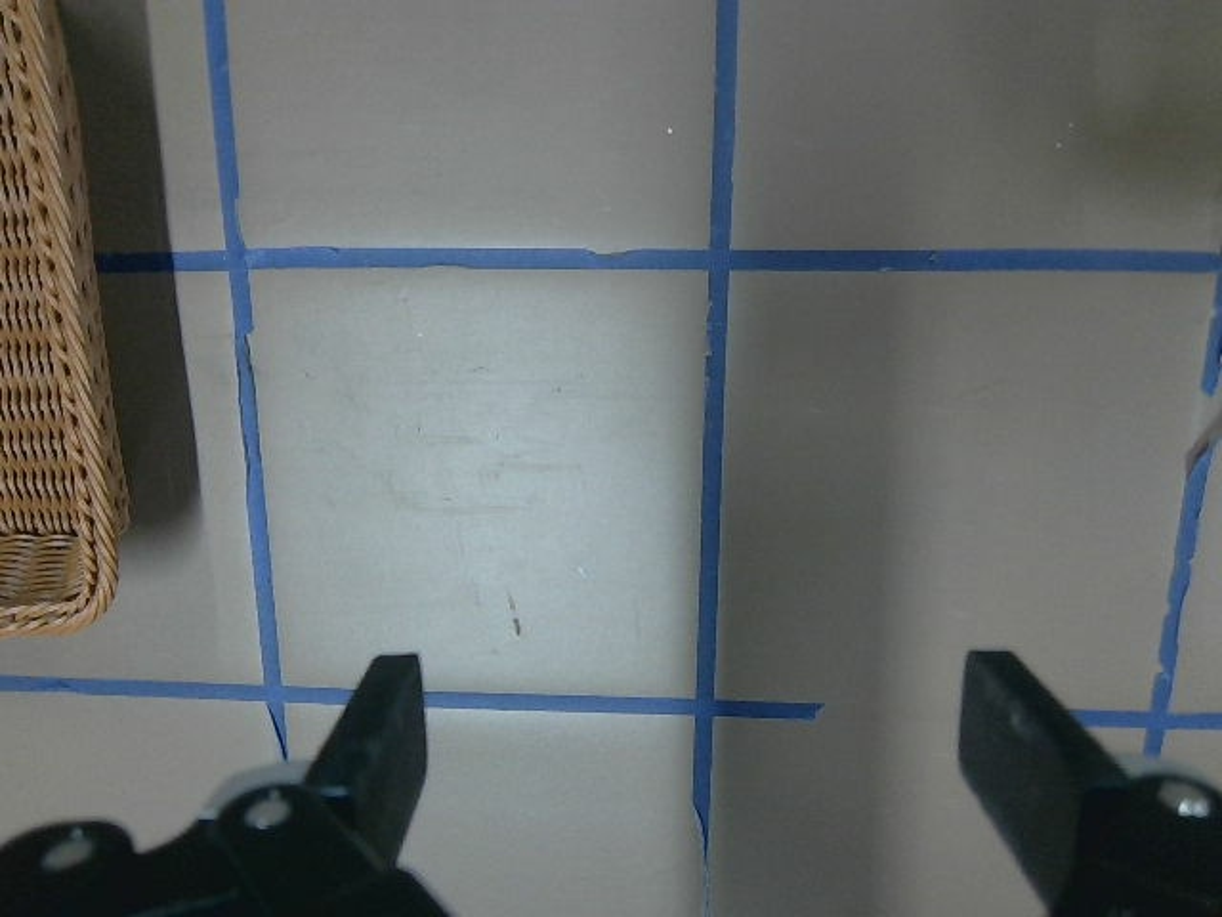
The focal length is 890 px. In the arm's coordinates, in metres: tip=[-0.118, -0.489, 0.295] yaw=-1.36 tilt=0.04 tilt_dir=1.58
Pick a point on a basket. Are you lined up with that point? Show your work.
Basket: at (44, 583)
Going straight down, the gripper lands at: (683, 415)
Gap right in the image ≈ -0.305 m
Gap up in the image ≈ -0.070 m
Image right, in the arm's axes = (cos(yaw), sin(yaw)) = (cos(-1.36), sin(-1.36)) = (0.209, -0.978)
Image up, in the arm's axes = (-sin(yaw), cos(yaw)) = (0.978, 0.209)
Move = gap right × image right + gap up × image up = -0.305 × (0.209, -0.978) + (-0.070) × (0.978, 0.209) = (-0.132, 0.284) m
Goal = tip + move = (-0.118, -0.489) + (-0.132, 0.284) = (-0.250, -0.205) m
Length of the move = √((-0.132)² + 0.284²) = 0.313 m
Lined up (within 0.02 m)? 0.313 ≥ 0.02, so no
